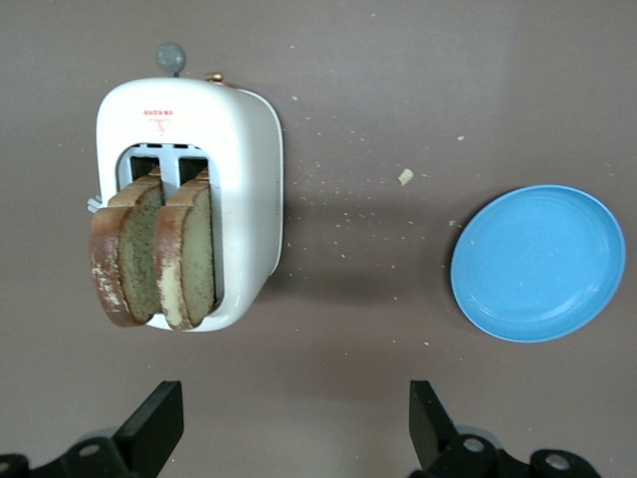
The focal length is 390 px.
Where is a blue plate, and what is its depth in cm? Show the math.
Position in the image: (538, 261)
Endpoints: (537, 185), (537, 341)
Size in pixels = 341 - 185 = 156 px
Physical size ≈ 19.7 cm
Distance = focal length * physical size / size in pixels = 390 * 19.7 / 156 = 49.2 cm
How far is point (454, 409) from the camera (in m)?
0.546
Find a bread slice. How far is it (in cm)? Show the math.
Position in the image: (184, 269)
Endpoints: (180, 187), (187, 329)
Size in pixels = sqrt((187 - 180)^2 + (329 - 187)^2) = 142 px
Physical size ≈ 10.6 cm
Distance = focal length * physical size / size in pixels = 390 * 10.6 / 142 = 29.1 cm
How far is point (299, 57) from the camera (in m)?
0.431
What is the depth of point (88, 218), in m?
0.501
